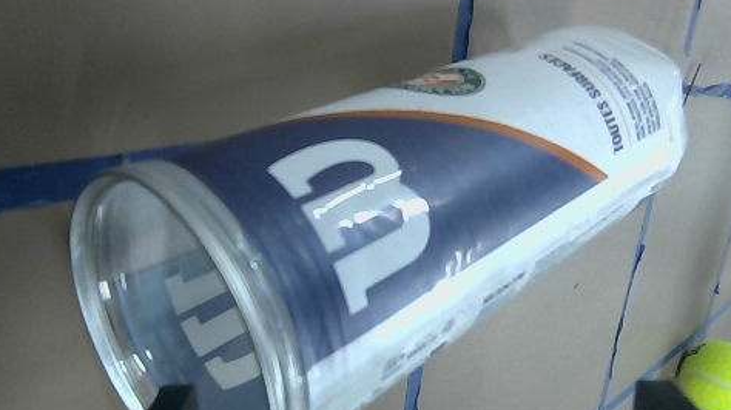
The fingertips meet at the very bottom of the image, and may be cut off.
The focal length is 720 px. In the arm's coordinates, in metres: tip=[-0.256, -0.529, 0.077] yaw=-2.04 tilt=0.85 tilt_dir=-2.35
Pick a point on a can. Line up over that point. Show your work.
Can: at (279, 268)
Where the gripper would land: (391, 380)
Error right in the image ≈ -0.025 m
Error up in the image ≈ 0.038 m
Image right, in the arm's axes = (cos(yaw), sin(yaw)) = (cos(-2.04), sin(-2.04)) = (-0.452, -0.892)
Image up, in the arm's axes = (-sin(yaw), cos(yaw)) = (0.892, -0.452)
Move = error right × image right + error up × image up = -0.025 × (-0.452, -0.892) + 0.038 × (0.892, -0.452) = (0.045, 0.005) m
Target = tip + move = (-0.256, -0.529) + (0.045, 0.005) = (-0.211, -0.524) m
Length of the move = √(0.045² + 0.005²) = 0.045 m
Lined up to begin with (within 0.02 m)? 0.045 ≥ 0.02, so no
